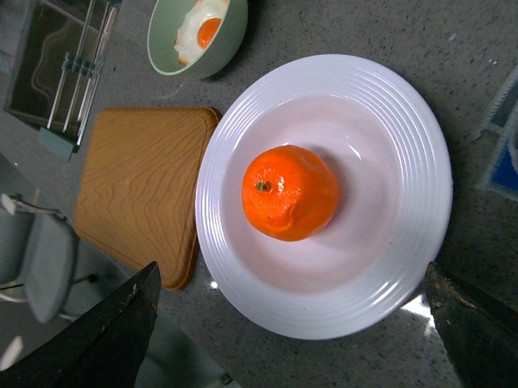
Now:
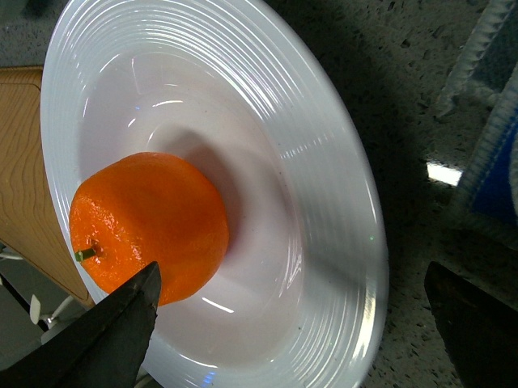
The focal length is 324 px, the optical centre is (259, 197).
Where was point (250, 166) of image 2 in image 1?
[358, 166]
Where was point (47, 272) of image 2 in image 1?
[130, 259]
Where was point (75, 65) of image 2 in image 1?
[260, 99]
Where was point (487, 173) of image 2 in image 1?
[498, 164]
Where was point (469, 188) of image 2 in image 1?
[489, 174]
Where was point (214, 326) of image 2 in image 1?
[305, 275]
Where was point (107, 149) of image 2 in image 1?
[254, 152]
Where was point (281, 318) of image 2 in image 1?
[368, 255]
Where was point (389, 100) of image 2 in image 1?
[447, 134]
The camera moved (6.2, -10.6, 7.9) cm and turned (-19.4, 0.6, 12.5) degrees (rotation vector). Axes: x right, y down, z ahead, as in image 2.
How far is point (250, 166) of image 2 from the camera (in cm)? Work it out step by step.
In image 1: (358, 166)
Lens distortion: small
Corrected for the turn = (358, 166) rotated by (19.4, -0.6, -12.5) degrees = (342, 24)
Parallax in y = 24 - 166 = -142 px
Pixels from centre = 24 - 197 = -173 px
Depth = (focal length * move down - pixels from centre * move ahead) / parallax = (324 * (-10.6) - (-173) * 7.9) / (-142) = (-3434.4 - (-1366.7)) / (-142) = -2067.7 / (-142) = 14.6 cm
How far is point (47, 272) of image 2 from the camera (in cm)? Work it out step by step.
In image 1: (130, 259)
Lens distortion: small
Corrected for the turn = (130, 259) rotated by (19.4, -0.6, -12.5) degrees = (133, 176)
Parallax in y = 176 - 272 = -96 px
Pixels from centre = 176 - 197 = -21 px
Depth = (focal length * move down - pixels from centre * move ahead) / parallax = (324 * (-10.6) - (-21) * 7.9) / (-96) = (-3434.4 - (-165.9)) / (-96) = -3268.5 / (-96) = 34.0 cm
